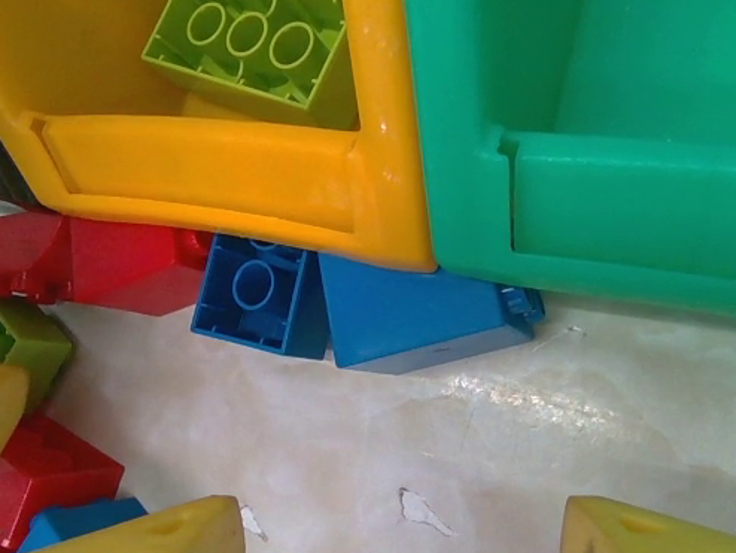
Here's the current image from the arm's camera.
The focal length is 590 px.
Within the frame, could more equal-width items be lined up side by side to the left of the green bin at pixel (668, 121) than to its right?
Answer:
Yes
If the green bin at pixel (668, 121) is the target, which direction of camera turn would correct the aim, left or right?
Answer:
Right
Would a hand coming straight in from the left edge of the frame pass the lime lego at pixel (245, 42)'s horizontal position before reaching the red lego at pixel (57, 261)'s?
Answer:
No
